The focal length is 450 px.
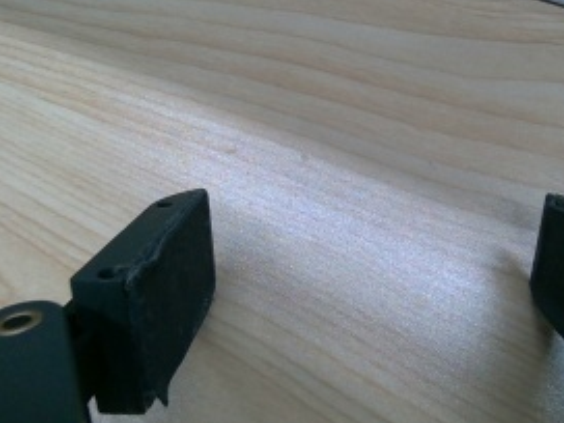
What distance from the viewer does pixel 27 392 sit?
0.174ft

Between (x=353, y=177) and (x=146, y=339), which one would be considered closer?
(x=146, y=339)

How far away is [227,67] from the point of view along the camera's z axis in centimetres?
13.7

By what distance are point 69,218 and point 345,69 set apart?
0.278ft

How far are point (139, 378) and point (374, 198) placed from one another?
0.222ft

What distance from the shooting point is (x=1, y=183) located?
12.5 centimetres

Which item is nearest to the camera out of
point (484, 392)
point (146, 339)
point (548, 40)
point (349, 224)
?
point (146, 339)

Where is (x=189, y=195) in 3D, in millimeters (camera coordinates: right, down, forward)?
(-18, -3, 91)

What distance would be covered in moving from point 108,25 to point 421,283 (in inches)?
4.93

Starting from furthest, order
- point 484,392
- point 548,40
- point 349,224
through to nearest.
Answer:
point 548,40 > point 349,224 > point 484,392

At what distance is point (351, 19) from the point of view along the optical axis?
142mm

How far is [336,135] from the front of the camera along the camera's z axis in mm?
122

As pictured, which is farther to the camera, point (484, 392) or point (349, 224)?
point (349, 224)

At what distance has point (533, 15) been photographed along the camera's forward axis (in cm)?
13.6

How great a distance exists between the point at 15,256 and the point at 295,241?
0.067 m

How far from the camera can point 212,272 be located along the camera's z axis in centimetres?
10.3

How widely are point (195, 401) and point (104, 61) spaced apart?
103 millimetres

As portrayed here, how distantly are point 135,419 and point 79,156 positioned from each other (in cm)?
7.0

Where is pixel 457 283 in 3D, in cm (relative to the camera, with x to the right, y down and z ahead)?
(4.1, 1.7, 10.0)

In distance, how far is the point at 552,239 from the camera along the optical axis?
79mm

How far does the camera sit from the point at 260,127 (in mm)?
126

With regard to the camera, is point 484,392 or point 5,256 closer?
point 484,392

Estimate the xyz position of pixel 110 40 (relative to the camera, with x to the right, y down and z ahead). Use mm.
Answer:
(-53, -53, 147)
